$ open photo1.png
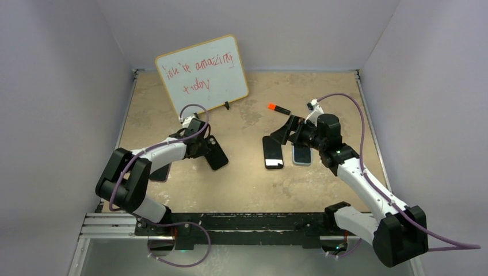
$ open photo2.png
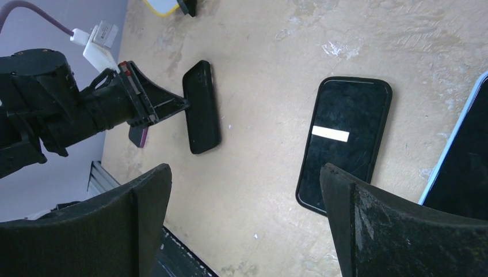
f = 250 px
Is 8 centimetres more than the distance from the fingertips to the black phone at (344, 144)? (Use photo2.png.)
No.
